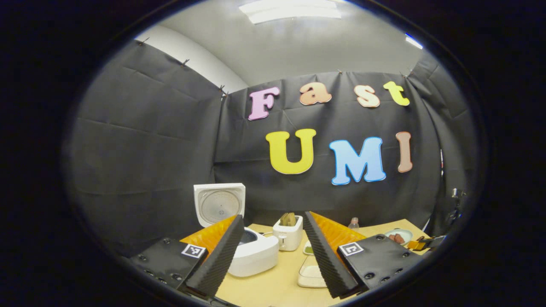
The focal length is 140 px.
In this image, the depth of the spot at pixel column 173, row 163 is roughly 0.772 m.
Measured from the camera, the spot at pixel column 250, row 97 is 1.213 m away.
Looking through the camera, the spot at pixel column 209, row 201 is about 0.542 m away.
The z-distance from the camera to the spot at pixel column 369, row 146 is 0.744 m.
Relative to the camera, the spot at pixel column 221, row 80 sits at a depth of 1.999 m.
